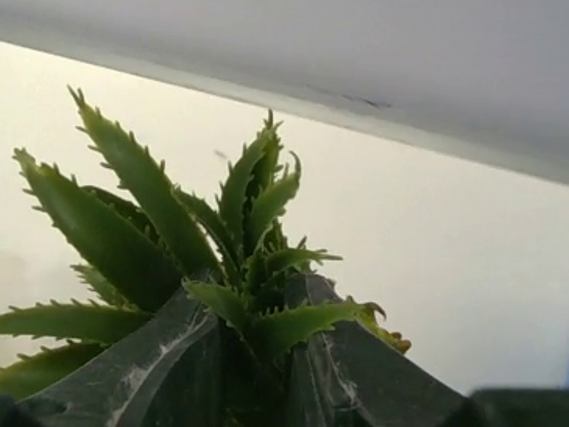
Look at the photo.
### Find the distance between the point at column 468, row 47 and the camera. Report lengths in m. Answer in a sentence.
Looking through the camera, the point at column 468, row 47 is about 0.599 meters away.

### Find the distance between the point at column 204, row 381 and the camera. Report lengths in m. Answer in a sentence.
Looking through the camera, the point at column 204, row 381 is about 0.102 meters away.

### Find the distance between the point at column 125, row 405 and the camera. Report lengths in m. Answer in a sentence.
Looking through the camera, the point at column 125, row 405 is about 0.072 meters away.

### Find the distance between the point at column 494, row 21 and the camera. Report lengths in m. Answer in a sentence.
Looking through the camera, the point at column 494, row 21 is about 0.565 meters away.

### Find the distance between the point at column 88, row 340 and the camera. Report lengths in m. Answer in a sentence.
Looking through the camera, the point at column 88, row 340 is about 0.140 meters away.

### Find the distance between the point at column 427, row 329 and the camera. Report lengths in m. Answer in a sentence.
Looking through the camera, the point at column 427, row 329 is about 0.558 meters away.

